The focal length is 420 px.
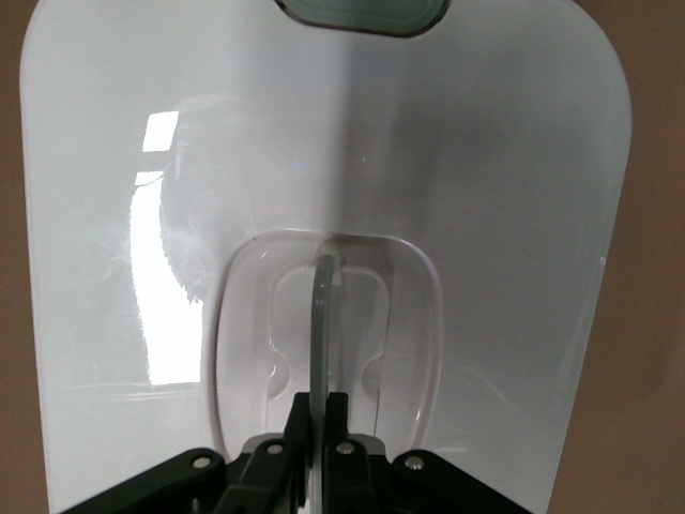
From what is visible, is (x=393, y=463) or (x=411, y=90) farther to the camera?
(x=411, y=90)

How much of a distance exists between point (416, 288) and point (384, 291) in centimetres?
1.6

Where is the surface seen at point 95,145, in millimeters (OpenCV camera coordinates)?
(-110, -51, 181)

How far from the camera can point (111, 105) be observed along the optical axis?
0.583 ft

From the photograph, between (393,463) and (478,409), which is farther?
(478,409)

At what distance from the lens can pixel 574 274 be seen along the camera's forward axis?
214 millimetres

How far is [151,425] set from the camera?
21.6 centimetres

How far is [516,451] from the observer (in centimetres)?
23.7

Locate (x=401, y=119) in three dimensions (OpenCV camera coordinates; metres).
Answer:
(0.026, -0.065, 0.189)

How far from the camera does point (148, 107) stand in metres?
0.18

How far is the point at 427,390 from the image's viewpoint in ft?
0.73

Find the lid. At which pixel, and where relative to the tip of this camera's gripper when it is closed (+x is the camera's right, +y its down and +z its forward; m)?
(483,161), offset (0.075, -0.110, 0.032)

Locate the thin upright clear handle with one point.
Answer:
(322, 311)

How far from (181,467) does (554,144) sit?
7.91 inches

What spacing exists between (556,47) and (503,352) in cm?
15.0

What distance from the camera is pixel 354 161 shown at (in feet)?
0.63

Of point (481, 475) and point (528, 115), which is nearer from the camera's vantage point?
point (528, 115)

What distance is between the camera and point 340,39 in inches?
7.01

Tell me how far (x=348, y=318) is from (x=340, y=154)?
0.260 feet
